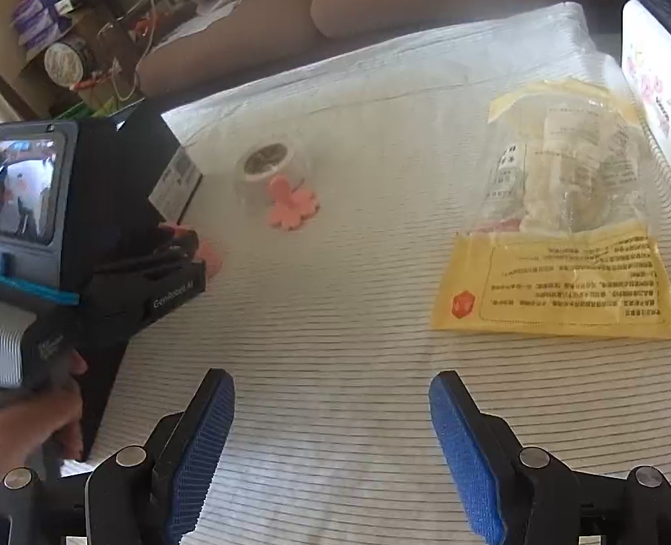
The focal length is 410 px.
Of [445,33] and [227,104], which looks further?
[227,104]

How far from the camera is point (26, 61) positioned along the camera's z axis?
1375 millimetres

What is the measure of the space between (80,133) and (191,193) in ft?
0.975

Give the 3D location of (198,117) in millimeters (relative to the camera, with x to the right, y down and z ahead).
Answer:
(-197, -222, 540)

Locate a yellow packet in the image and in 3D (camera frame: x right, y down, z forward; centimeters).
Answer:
(556, 284), at (11.8, 0.7, 19.8)

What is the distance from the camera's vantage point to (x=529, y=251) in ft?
0.716

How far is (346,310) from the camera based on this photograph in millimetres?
269

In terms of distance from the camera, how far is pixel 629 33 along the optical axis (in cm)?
23.5

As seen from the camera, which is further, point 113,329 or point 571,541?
point 113,329

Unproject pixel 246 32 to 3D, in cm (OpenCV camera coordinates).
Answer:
(-22.9, -61.9, 92.0)

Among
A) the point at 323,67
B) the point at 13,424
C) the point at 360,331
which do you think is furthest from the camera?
the point at 323,67

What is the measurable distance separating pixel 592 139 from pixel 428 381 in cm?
19.3

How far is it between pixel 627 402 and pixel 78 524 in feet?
0.753

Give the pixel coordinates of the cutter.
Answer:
[212,259]

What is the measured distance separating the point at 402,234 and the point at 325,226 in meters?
0.065

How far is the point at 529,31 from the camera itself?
0.348 metres

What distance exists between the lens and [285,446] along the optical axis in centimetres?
22.6

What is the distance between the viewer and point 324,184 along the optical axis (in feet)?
1.167

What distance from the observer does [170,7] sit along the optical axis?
1.220 m
